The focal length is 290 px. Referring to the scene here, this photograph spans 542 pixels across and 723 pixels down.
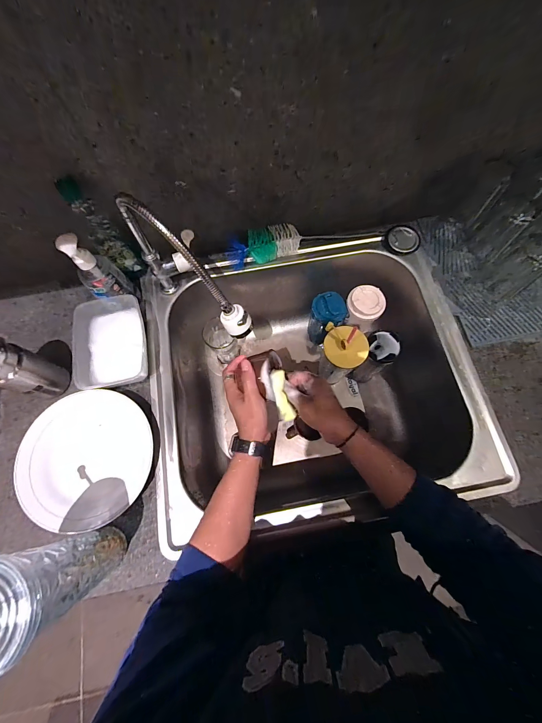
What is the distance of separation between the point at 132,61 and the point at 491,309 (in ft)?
2.348

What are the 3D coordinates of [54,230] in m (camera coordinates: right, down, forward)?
(-0.389, -0.235, 0.518)

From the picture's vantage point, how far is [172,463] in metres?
0.517

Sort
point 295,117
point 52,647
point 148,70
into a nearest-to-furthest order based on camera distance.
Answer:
point 148,70
point 295,117
point 52,647

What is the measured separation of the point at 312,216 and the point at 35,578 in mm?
689

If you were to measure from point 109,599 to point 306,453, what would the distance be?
1.100 m

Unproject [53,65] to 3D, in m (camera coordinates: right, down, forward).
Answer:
(-0.252, -0.343, 0.335)

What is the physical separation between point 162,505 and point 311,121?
662mm

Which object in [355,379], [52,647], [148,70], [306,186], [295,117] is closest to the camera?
[148,70]

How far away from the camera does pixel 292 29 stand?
1.139ft

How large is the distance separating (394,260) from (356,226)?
0.115 m

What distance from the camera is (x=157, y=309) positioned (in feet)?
1.994

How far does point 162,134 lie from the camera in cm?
42.9

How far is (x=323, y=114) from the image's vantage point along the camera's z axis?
0.437 meters

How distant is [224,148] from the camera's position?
458mm

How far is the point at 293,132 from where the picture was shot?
0.452 meters

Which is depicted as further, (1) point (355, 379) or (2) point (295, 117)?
(1) point (355, 379)

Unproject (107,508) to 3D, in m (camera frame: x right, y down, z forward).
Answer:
(-0.269, 0.242, 0.476)

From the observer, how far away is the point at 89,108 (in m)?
0.379

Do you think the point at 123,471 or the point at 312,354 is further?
the point at 312,354

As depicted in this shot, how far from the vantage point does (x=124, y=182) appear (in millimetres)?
475

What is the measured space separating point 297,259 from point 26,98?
48.0 cm

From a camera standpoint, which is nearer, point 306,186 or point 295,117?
point 295,117
